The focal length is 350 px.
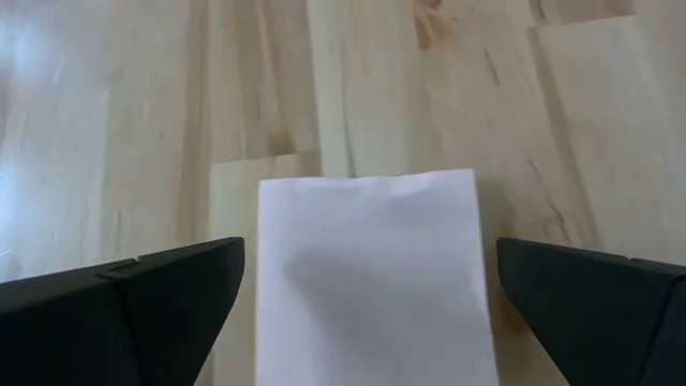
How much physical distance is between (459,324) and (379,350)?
0.03 metres

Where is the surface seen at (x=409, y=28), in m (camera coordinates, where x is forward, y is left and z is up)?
(0.147, -0.028, 0.071)

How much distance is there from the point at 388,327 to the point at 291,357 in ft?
0.11

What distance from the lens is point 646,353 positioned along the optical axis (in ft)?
0.21

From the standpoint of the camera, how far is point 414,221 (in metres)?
0.12

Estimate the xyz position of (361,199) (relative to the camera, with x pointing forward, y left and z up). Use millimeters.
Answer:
(120, -6, -1)

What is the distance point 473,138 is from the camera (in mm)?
135

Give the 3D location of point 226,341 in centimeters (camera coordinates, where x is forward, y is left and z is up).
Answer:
(12.5, 4.3, -5.3)

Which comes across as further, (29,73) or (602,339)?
(29,73)

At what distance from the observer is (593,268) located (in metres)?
0.07

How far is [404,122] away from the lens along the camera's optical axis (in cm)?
13.8

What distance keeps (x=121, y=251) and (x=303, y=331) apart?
0.08 metres

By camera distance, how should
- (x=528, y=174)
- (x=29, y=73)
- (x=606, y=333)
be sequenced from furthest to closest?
(x=29, y=73) > (x=528, y=174) > (x=606, y=333)

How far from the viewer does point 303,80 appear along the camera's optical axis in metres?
0.14

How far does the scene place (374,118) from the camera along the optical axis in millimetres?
139

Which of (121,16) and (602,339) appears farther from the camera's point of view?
(121,16)

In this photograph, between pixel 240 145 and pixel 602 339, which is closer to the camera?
pixel 602 339

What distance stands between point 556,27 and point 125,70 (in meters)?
0.18

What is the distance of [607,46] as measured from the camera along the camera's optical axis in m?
0.14

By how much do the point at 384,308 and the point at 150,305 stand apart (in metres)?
0.07

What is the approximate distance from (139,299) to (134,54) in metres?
0.13

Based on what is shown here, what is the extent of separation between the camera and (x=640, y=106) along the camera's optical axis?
0.440 ft

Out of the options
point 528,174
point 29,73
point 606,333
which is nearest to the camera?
point 606,333
